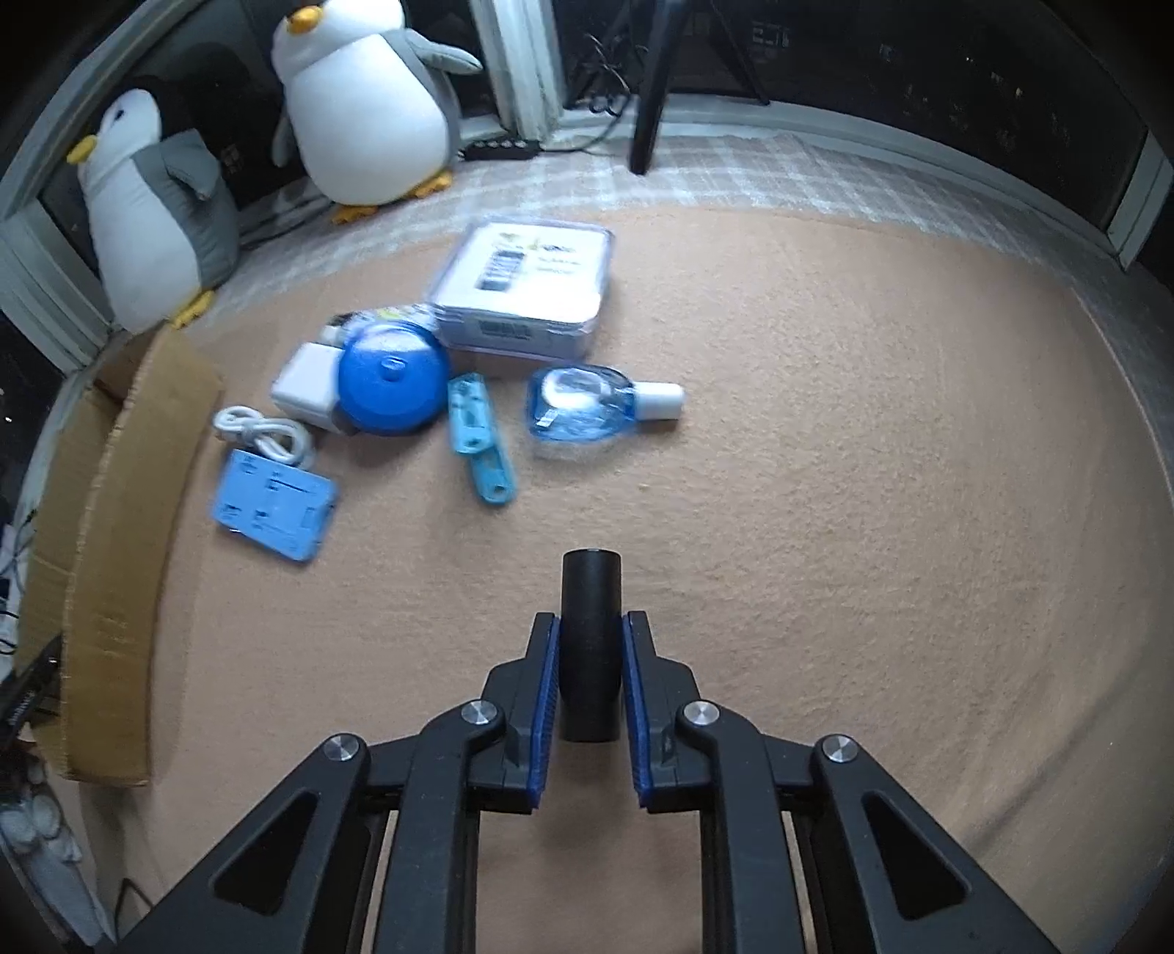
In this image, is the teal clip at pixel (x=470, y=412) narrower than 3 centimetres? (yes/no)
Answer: yes
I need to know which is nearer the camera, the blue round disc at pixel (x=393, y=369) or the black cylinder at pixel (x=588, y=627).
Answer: black cylinder
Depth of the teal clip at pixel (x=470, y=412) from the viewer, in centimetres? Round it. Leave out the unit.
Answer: 15
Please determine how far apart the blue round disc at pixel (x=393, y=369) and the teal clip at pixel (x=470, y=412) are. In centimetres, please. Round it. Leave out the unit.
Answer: 4
